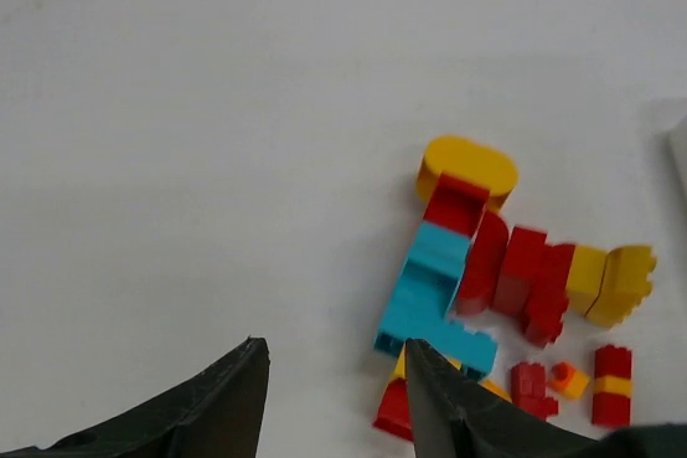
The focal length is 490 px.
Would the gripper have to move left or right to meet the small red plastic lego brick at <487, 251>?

right

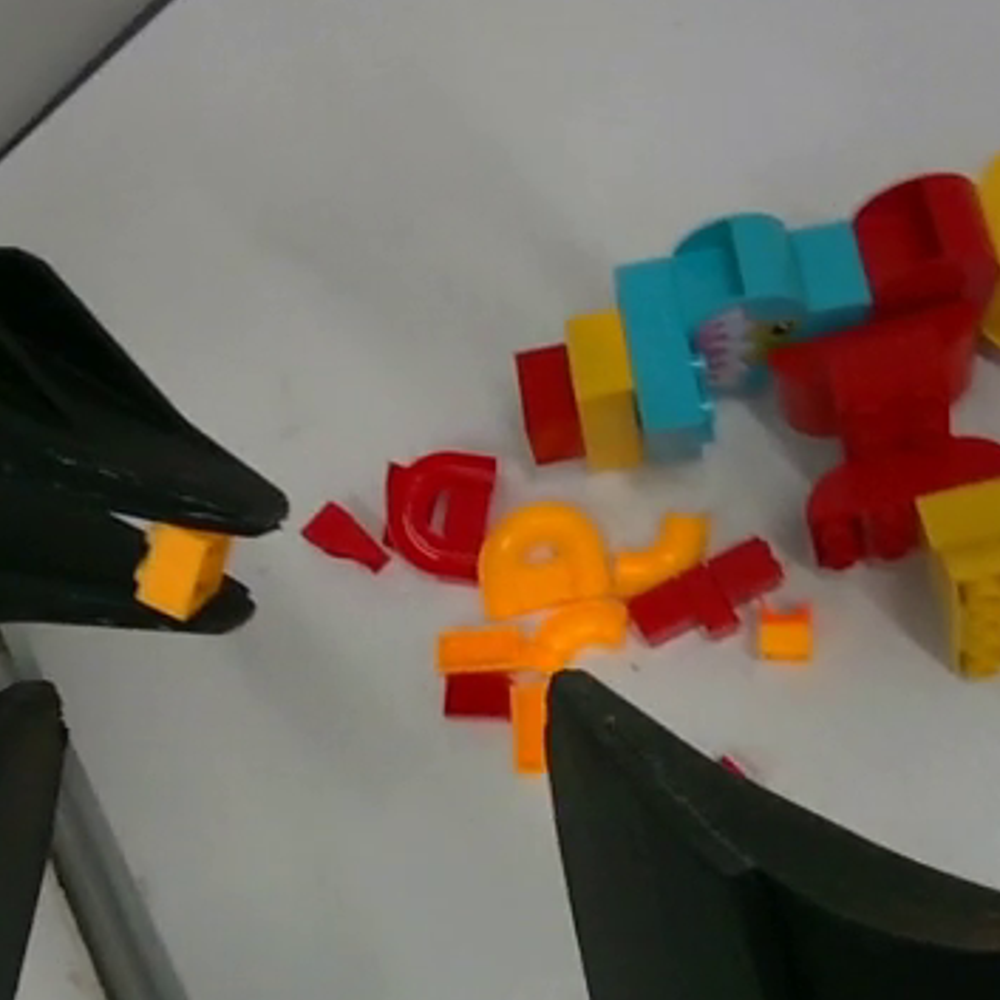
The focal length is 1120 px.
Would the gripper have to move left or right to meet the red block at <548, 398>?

right

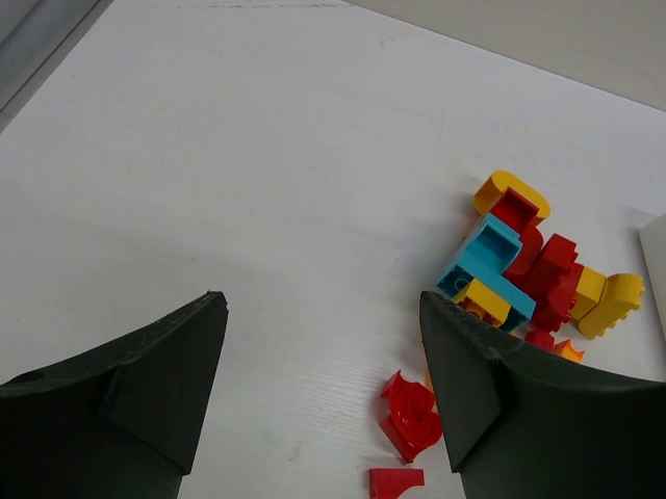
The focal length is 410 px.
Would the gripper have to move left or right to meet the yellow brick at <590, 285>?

right

